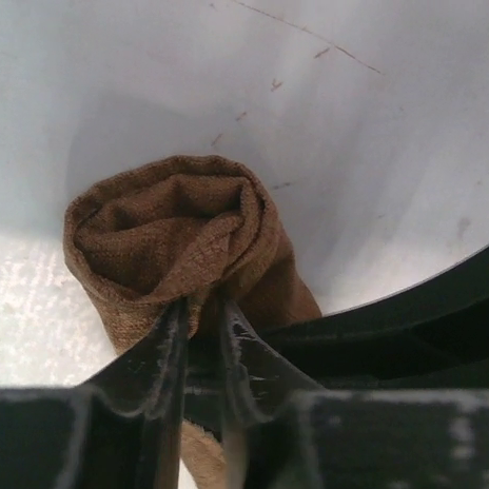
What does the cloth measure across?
About 0.064 metres

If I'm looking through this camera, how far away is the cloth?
About 0.139 metres

